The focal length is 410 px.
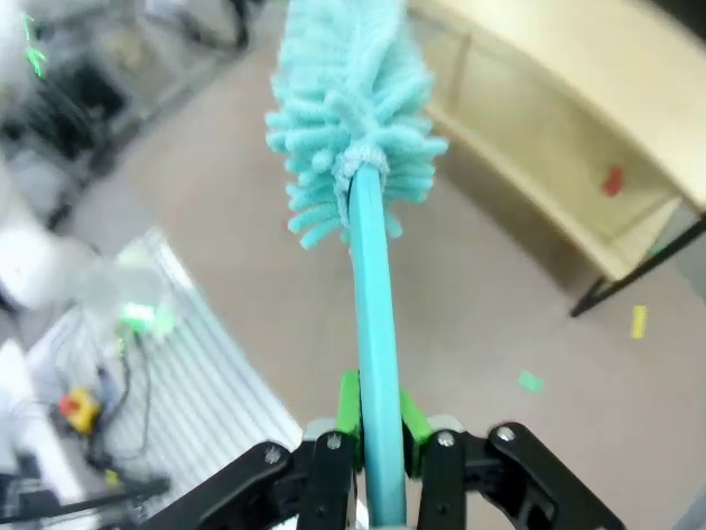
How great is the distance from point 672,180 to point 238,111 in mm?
725

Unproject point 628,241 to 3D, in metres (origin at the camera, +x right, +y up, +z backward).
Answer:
(0.309, 0.028, -0.382)

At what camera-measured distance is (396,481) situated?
0.105 m

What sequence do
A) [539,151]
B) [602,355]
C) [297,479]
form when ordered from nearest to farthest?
[297,479]
[539,151]
[602,355]

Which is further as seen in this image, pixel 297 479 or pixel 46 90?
pixel 46 90

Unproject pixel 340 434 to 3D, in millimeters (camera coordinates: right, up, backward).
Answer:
(-4, -48, -108)

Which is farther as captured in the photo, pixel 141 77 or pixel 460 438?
pixel 141 77

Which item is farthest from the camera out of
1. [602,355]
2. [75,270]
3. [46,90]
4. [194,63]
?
[194,63]

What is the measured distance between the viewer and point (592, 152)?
42.2 centimetres

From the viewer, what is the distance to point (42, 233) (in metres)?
0.480

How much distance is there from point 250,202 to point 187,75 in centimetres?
172.9

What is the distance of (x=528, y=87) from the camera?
465 millimetres

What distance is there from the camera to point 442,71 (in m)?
0.493

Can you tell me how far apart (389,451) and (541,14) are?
0.357m

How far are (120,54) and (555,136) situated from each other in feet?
8.661

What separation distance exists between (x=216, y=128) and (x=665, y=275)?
2.759 ft

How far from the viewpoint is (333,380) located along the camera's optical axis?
21.81 inches

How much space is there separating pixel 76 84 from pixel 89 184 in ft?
1.864

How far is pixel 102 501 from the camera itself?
1.362ft

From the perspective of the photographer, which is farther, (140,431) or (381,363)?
(140,431)

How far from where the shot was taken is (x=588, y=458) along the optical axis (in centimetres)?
45.7

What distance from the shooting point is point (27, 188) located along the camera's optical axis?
163.9cm

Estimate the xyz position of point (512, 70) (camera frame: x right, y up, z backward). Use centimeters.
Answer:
(21.7, 26.6, -47.8)
